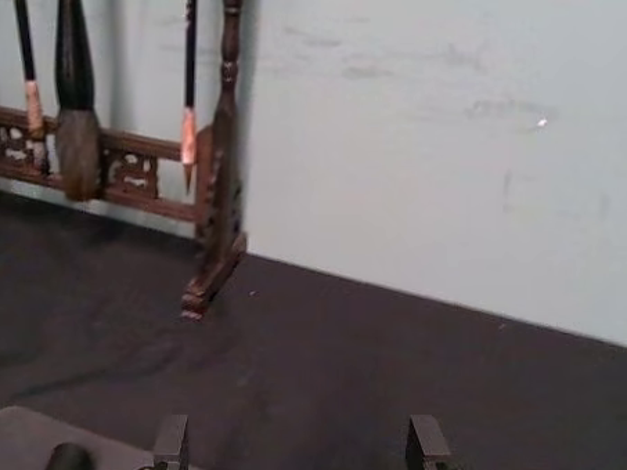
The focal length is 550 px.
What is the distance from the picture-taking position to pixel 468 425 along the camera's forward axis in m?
0.321

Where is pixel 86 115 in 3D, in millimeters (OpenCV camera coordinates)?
(-151, -80, 356)

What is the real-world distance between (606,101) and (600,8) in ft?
0.176

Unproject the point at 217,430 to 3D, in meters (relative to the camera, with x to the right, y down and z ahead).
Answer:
(-0.053, 0.108, 0.293)

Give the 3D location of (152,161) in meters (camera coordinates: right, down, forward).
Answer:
(-0.115, -0.053, 0.387)

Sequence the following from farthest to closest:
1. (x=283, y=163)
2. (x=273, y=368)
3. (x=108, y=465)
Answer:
1. (x=283, y=163)
2. (x=273, y=368)
3. (x=108, y=465)

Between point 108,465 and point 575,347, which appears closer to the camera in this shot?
point 108,465

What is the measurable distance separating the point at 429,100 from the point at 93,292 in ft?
0.890

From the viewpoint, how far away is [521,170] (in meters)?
0.376

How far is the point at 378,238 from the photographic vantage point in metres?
0.424

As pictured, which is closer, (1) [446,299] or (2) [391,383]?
(2) [391,383]

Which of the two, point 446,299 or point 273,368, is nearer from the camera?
point 273,368

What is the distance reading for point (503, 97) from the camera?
0.359 meters

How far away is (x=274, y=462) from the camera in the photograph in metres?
0.280

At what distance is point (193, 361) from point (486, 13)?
279 millimetres

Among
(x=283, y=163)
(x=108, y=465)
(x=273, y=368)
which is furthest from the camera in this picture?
(x=283, y=163)

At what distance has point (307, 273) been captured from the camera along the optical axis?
0.444m

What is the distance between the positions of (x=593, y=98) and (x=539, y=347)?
0.560ft

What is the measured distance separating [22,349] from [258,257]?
19.5cm

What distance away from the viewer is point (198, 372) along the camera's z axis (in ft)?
1.080

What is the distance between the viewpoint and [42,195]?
496 millimetres

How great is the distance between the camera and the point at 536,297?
41.2cm

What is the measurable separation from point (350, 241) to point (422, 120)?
10.8 centimetres
